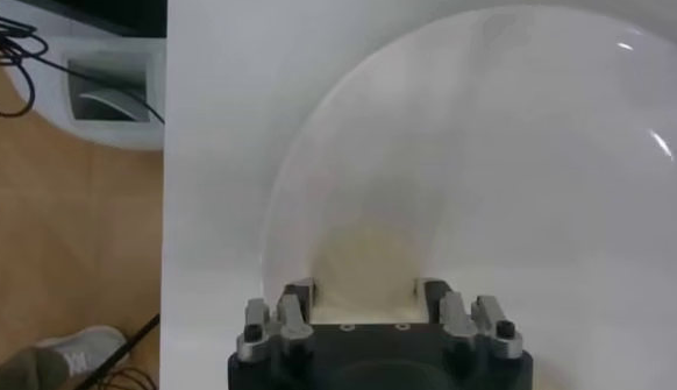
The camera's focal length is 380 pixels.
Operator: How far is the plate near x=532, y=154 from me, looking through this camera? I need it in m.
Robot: 0.236m
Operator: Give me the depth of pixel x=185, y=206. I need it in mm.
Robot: 263mm
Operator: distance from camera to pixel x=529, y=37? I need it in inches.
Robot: 8.7in
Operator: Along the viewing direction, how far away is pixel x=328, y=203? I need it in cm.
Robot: 24.3cm
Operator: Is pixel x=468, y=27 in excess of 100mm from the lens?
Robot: yes
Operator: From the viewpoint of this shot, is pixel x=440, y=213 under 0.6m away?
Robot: yes
